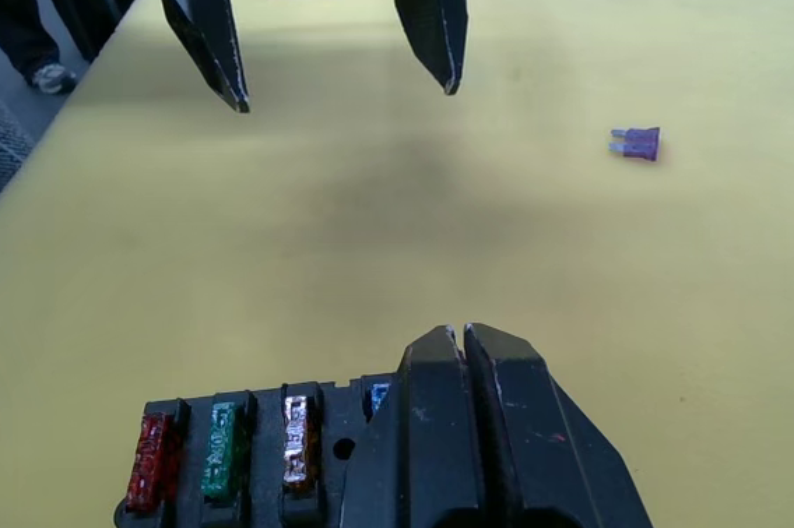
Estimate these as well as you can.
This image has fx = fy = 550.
If the image were wrongly displayed as its mirror image, which way would one look from the purple fuse at 640,143 to find the green fuse at 227,444, right or left?
right
If you index the photo as a matrix with rows counted from the top, does the purple fuse at 640,143 sit in a later row than the green fuse at 227,444?
no
Would the green fuse at 227,444 need a longer hook than the purple fuse at 640,143 to pull it in to the camera?
no
Of the two ends of the x-interval covering the green fuse at 227,444 and the purple fuse at 640,143, which, right or left, is set by the purple fuse at 640,143?
right
Considering only the green fuse at 227,444 and the purple fuse at 640,143, is the green fuse at 227,444 in the foreground or the background?
the foreground
